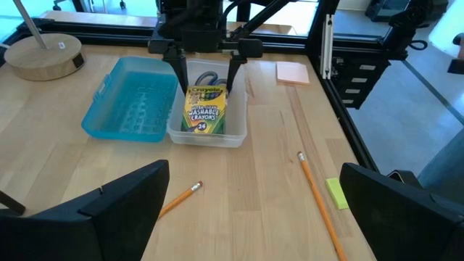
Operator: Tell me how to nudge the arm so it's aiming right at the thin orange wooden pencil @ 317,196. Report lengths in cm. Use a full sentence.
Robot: Along its own axes, the gripper should go toward the thin orange wooden pencil @ 317,196 by 11.7 centimeters right and 15.9 centimeters down.
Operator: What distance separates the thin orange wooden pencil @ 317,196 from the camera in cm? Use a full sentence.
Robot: The estimated depth of the thin orange wooden pencil @ 317,196 from the camera is 35.8 centimeters.
